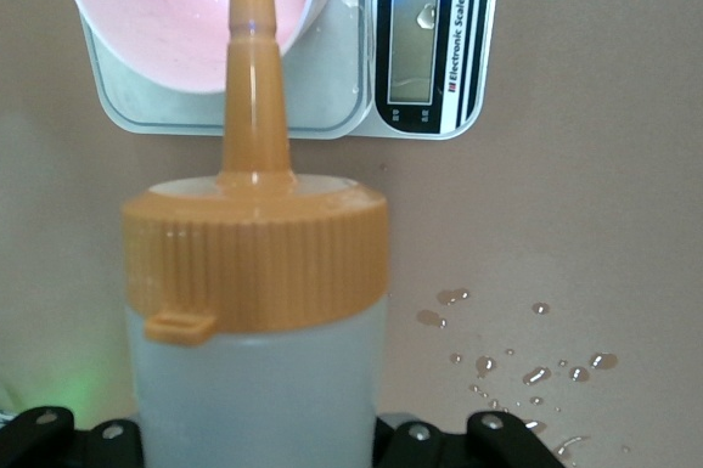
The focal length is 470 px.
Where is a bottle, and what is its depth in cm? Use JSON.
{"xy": [258, 261], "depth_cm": 7.2}
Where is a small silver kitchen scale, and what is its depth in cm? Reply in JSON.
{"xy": [391, 61], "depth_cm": 22.5}
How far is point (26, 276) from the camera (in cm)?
39.2
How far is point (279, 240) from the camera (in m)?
0.073
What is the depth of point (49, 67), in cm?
29.7
